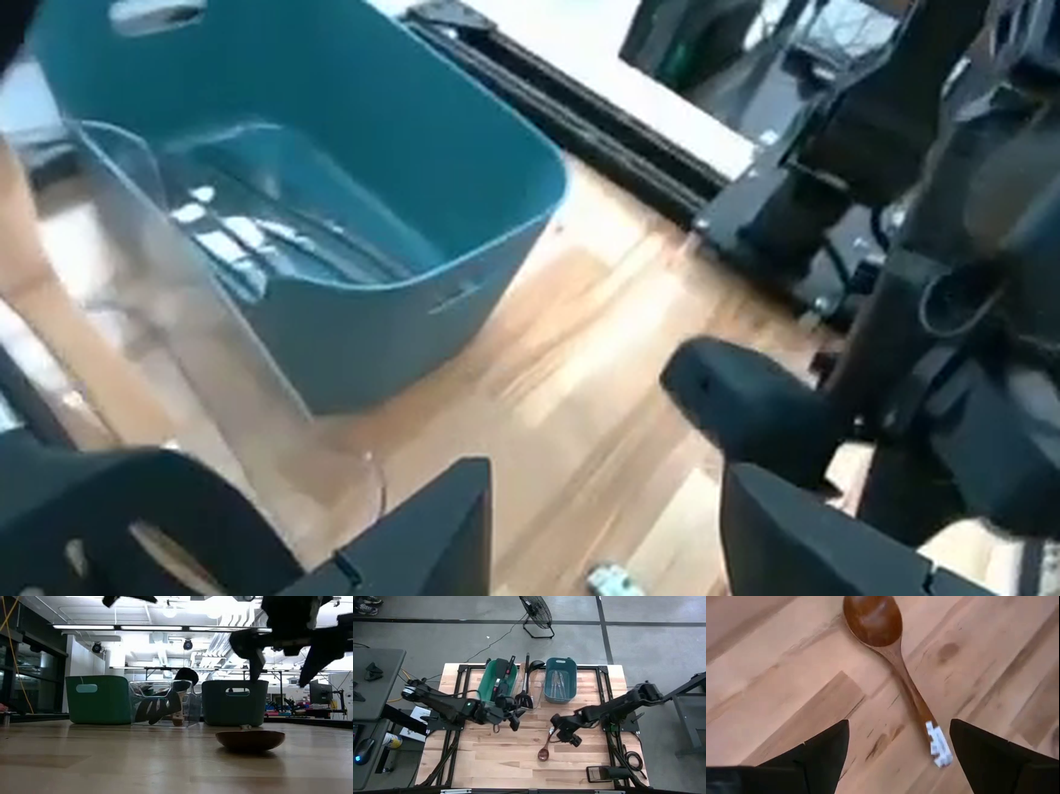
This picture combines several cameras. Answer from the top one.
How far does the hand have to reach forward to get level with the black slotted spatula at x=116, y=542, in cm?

To be level with the black slotted spatula at x=116, y=542, the gripper must still advance 15.0 cm.

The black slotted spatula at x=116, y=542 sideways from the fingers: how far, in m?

Relative to the jaws, the side-to-side position of the black slotted spatula at x=116, y=542 is 0.163 m left.

